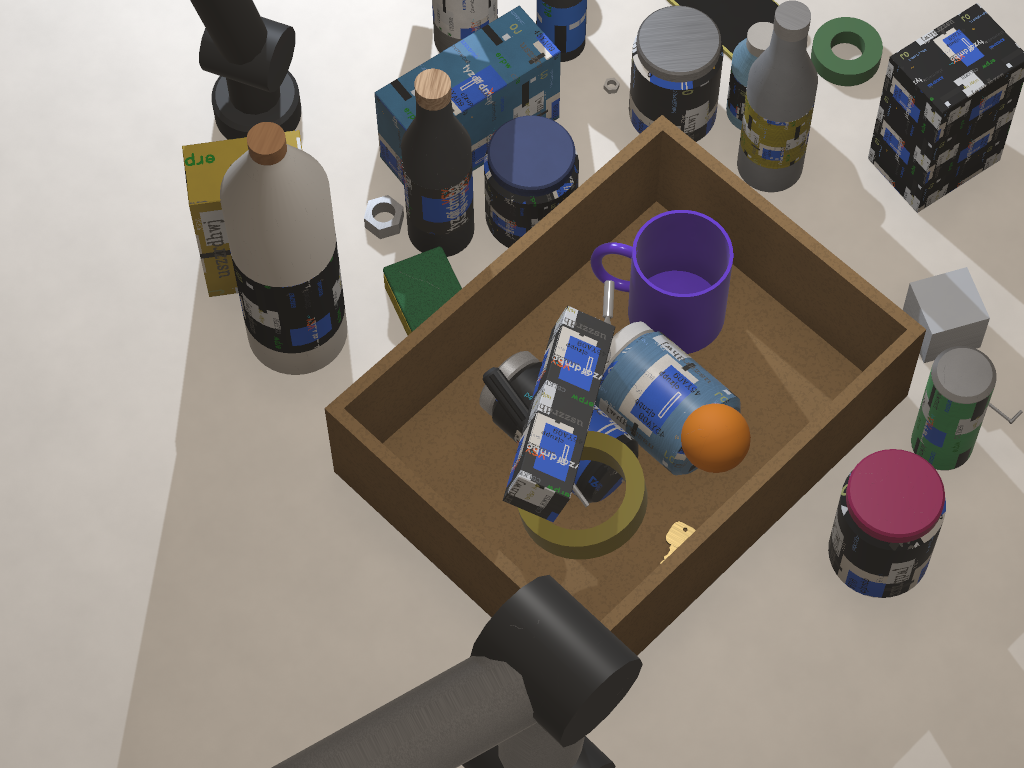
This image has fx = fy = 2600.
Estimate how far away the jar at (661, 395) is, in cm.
217.1
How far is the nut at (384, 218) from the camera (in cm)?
241.0
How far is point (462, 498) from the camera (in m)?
2.209
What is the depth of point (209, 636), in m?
2.156
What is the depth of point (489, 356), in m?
2.272
